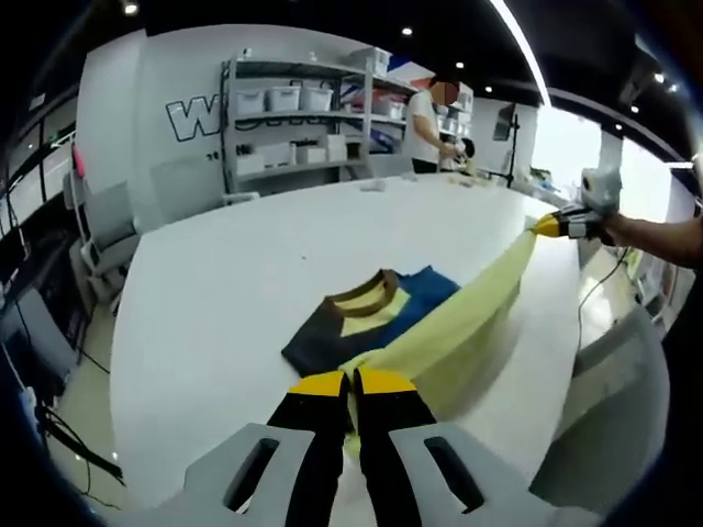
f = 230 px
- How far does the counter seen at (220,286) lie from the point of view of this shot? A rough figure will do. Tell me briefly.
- Estimated at 17 inches.
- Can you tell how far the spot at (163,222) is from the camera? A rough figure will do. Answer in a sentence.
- I'd estimate 43 inches.
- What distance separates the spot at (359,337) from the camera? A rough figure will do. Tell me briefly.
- 13 inches.
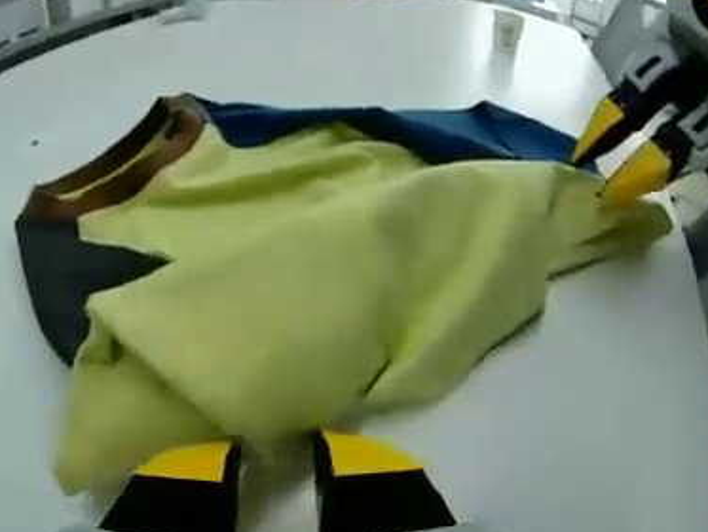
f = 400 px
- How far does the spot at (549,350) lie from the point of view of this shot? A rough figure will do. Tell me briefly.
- Estimated at 7 inches.
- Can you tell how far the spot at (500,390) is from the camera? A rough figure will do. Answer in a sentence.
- I'd estimate 6 inches.
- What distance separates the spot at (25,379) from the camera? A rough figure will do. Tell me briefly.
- 5 inches.
